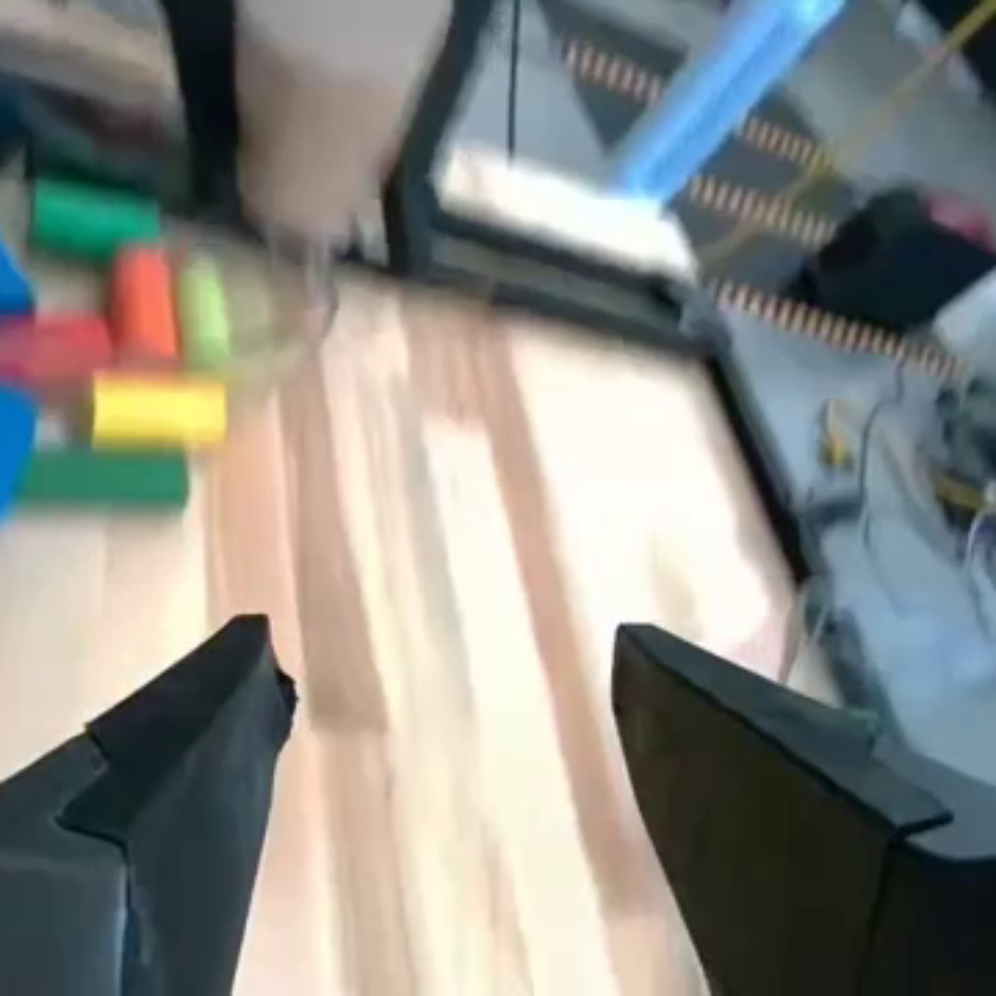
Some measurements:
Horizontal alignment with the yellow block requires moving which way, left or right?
Left
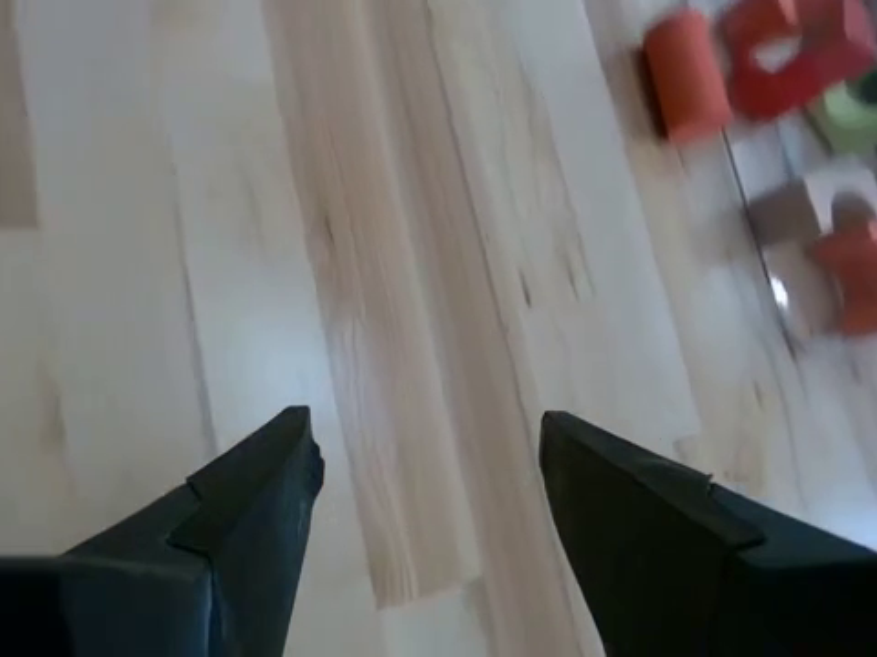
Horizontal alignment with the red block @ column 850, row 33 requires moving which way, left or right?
Right
